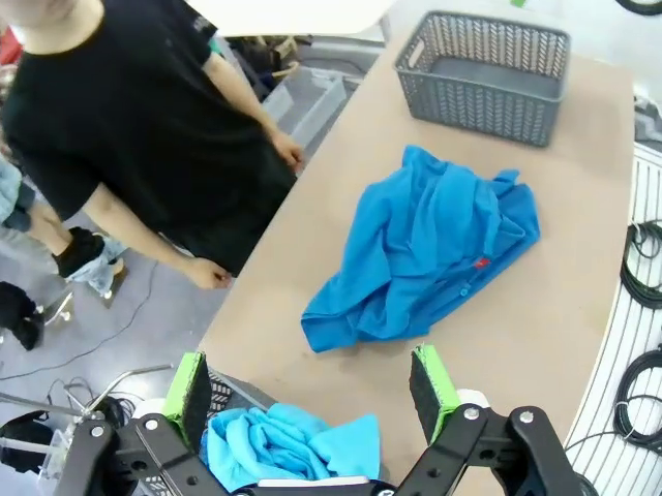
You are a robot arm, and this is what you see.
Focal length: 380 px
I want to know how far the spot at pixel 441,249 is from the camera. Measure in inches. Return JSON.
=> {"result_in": 17.9}
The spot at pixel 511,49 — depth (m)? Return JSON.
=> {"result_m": 0.625}
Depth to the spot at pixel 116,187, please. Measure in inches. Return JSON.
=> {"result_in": 25.7}
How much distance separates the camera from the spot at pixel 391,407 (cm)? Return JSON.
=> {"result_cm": 48.9}
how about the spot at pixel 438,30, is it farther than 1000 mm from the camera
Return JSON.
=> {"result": false}
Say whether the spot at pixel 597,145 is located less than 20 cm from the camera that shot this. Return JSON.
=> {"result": false}
